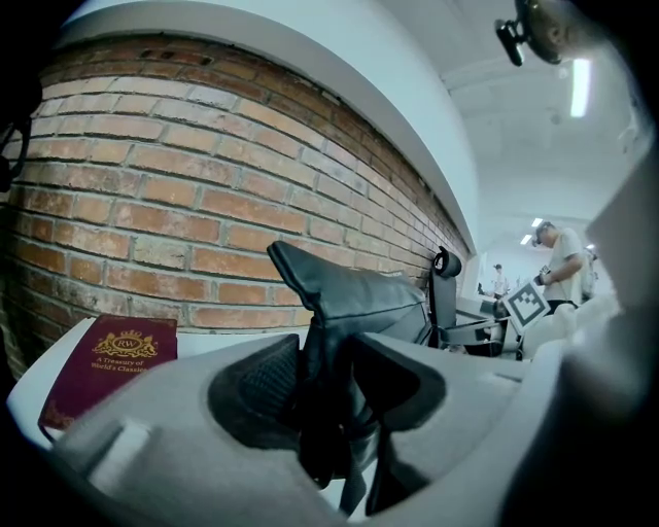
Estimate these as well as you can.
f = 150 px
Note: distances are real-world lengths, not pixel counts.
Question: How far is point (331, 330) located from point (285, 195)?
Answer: About 12.8 inches

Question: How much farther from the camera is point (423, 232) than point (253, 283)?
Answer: About 17.3 inches

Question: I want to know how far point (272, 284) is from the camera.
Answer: About 13.6 inches

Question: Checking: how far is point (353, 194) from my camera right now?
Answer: About 17.7 inches

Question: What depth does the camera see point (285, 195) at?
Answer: About 13.2 inches

